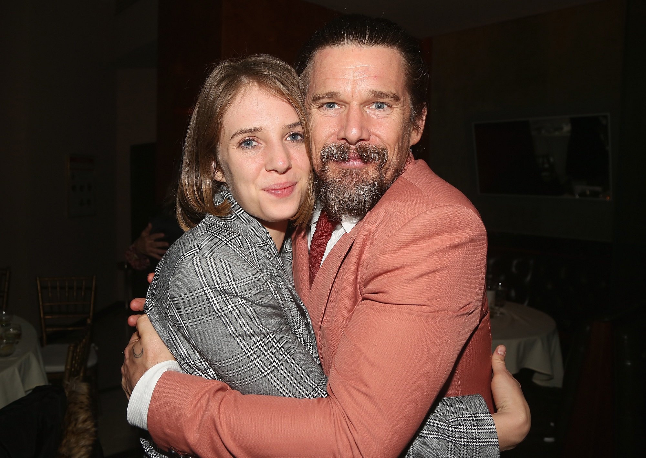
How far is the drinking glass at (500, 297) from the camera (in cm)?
386.3
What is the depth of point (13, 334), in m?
3.27
